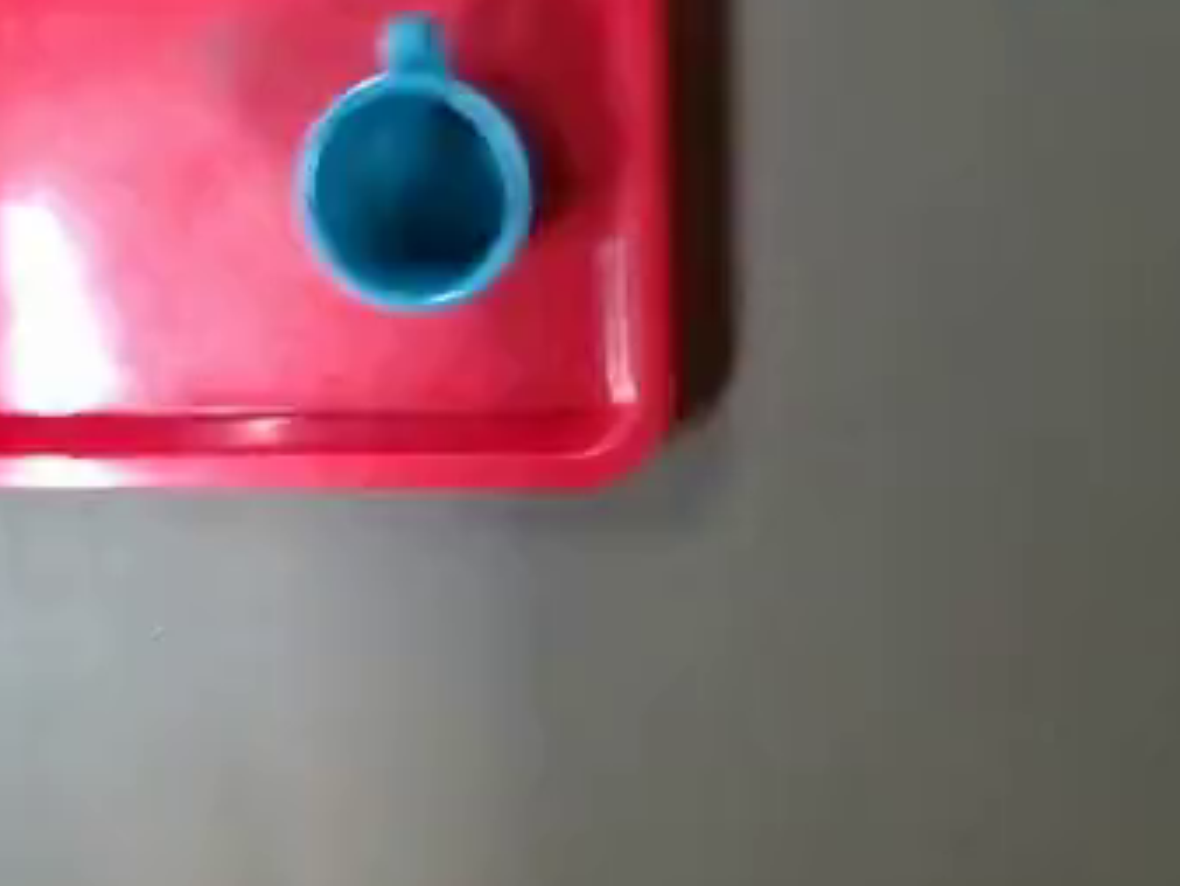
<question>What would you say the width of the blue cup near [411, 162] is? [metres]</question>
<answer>0.075 m.</answer>
